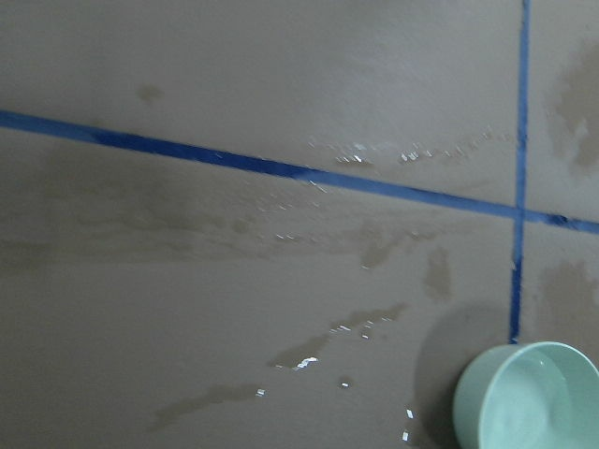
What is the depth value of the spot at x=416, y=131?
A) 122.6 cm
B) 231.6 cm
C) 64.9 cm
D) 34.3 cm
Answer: D) 34.3 cm
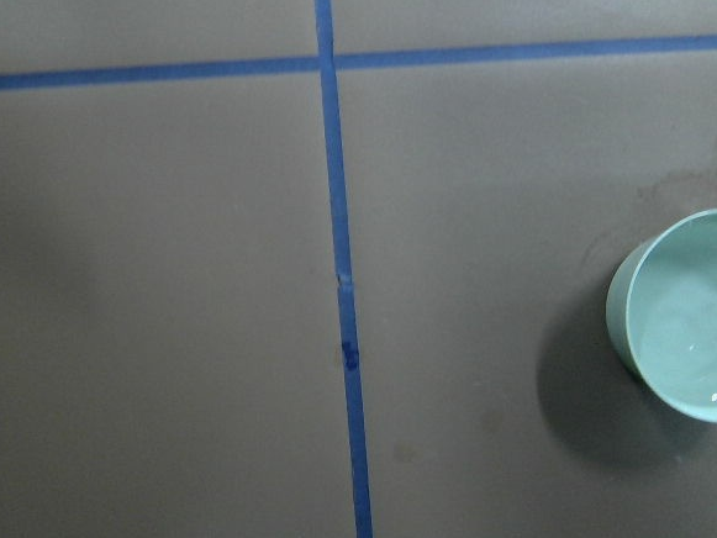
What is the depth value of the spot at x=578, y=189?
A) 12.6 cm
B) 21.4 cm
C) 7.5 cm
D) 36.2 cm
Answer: D) 36.2 cm
